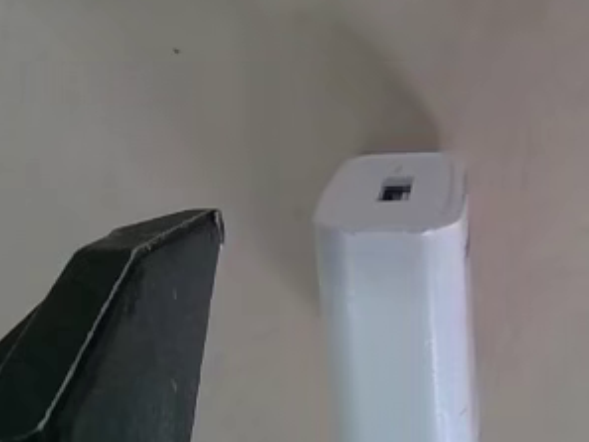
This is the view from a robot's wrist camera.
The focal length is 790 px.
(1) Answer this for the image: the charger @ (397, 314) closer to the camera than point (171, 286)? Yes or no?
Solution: No.
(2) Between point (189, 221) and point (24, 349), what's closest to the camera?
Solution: Point (24, 349).
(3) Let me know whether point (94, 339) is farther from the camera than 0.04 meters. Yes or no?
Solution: Yes.
